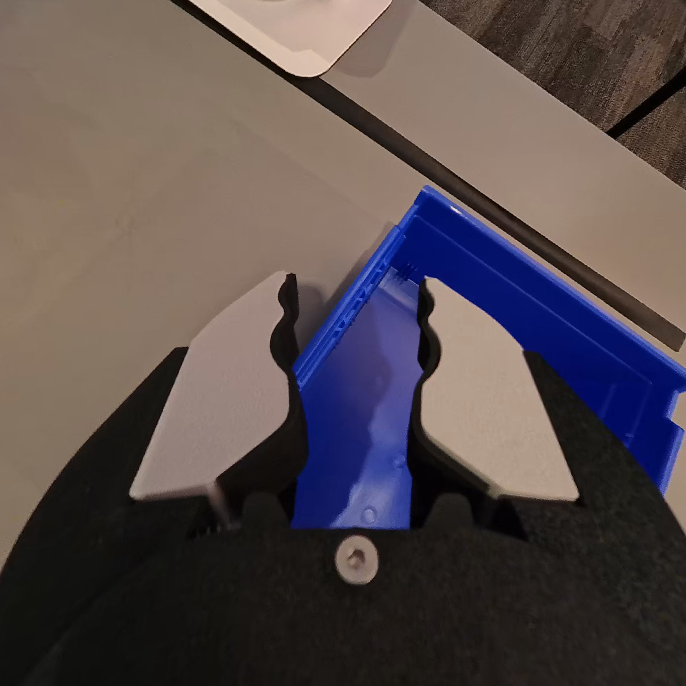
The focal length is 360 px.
Prompt: How far away does pixel (276,393) sit from the point where this was shot? Answer in mm. Format: JSON
Response: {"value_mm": 80}

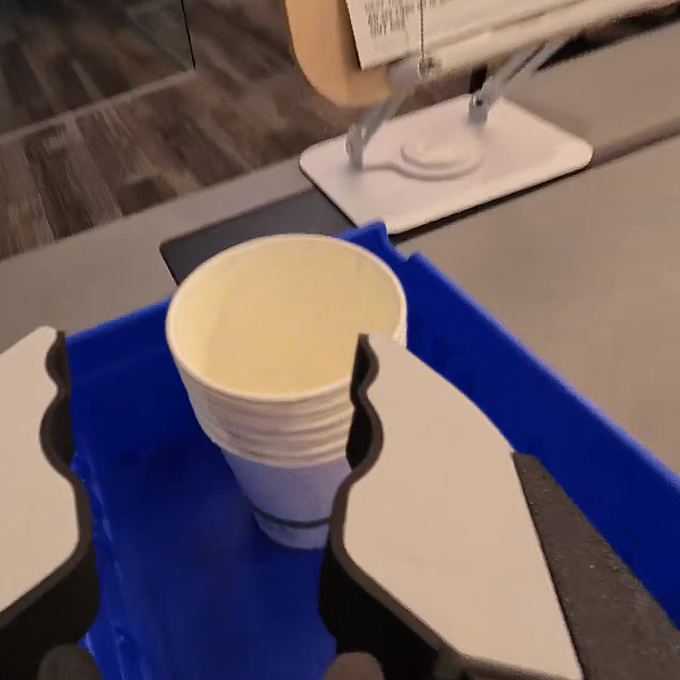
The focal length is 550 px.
Prompt: How far away does pixel (604,241) sit from the point where this was shot? Answer in mm. Format: JSON
Response: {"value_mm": 479}

